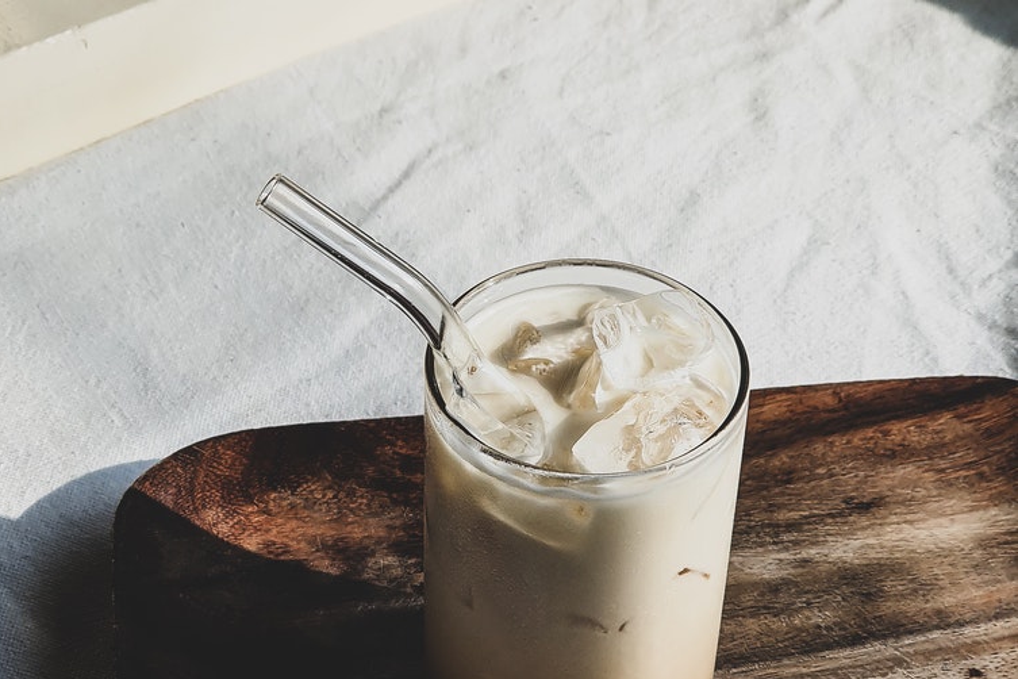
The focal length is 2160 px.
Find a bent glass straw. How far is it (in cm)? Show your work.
Position in the image: (414, 307)
Edge pixels: (276, 175), (538, 451)
Apparent size = √((538 - 276)² + (451 - 175)²) = 381 px
Actual size ≈ 9.1 cm
Depth = focal length · actual size / apparent size = 2160 · 9.1 / 381 = 51.6 cm
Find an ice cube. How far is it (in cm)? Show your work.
Position in the image: (652, 428)
Edge pixels: (576, 461), (723, 396)
Apparent size = √((723 - 576)² + (461 - 396)²) = 161 px
Actual size ≈ 3.7 cm
Depth = focal length · actual size / apparent size = 2160 · 3.7 / 161 = 49.6 cm
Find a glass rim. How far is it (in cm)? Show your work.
Position in the image: (609, 475)
Edge pixels: (425, 364), (746, 396)
Apparent size = √((746 - 425)² + (396 - 364)²) = 323 px
Actual size ≈ 7.4 cm
Depth = focal length · actual size / apparent size = 2160 · 7.4 / 323 = 49.5 cm
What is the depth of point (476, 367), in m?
0.514
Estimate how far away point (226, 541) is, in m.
0.637
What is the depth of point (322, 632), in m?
0.613
